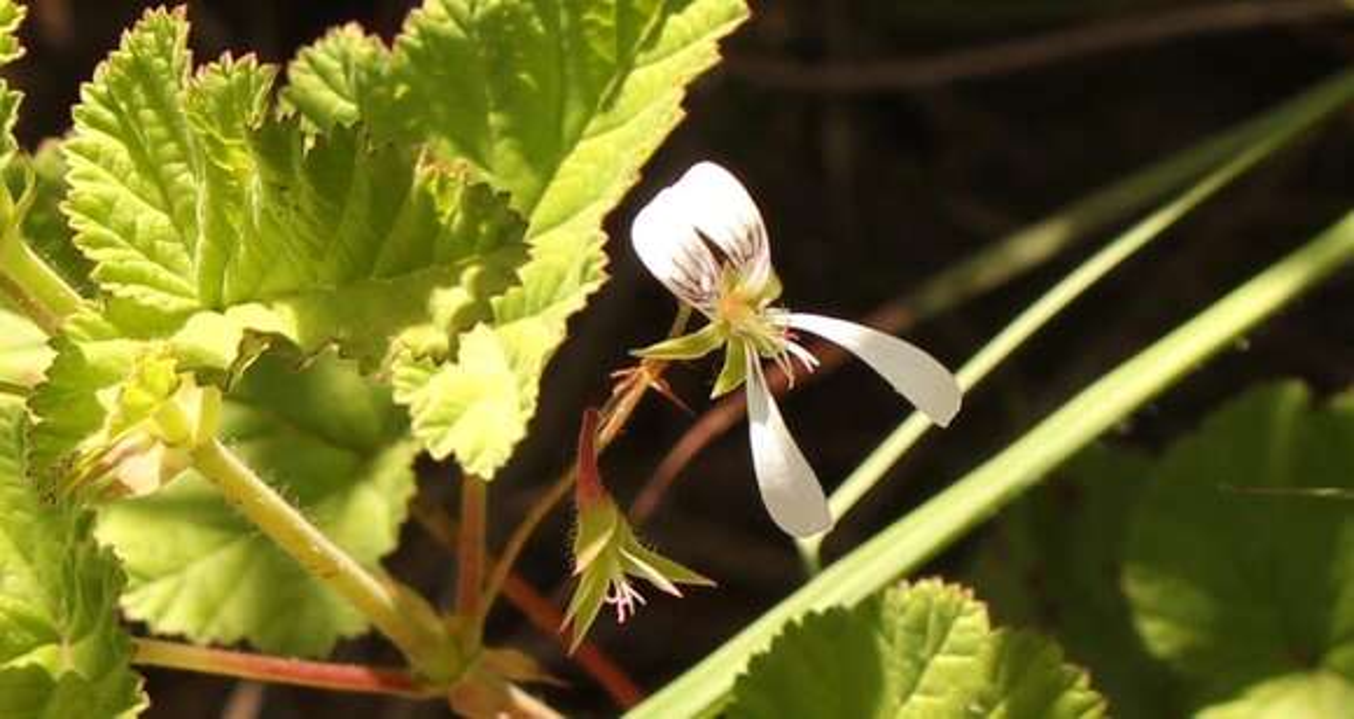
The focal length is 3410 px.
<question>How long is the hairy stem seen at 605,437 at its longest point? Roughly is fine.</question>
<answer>I'd guess 2 cm.</answer>
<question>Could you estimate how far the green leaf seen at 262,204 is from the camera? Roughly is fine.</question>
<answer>Approximately 20 cm.</answer>
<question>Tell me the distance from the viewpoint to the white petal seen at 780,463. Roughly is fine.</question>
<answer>Its depth is about 19 cm.</answer>
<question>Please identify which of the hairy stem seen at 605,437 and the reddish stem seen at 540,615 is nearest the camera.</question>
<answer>The hairy stem is closer to the camera.</answer>
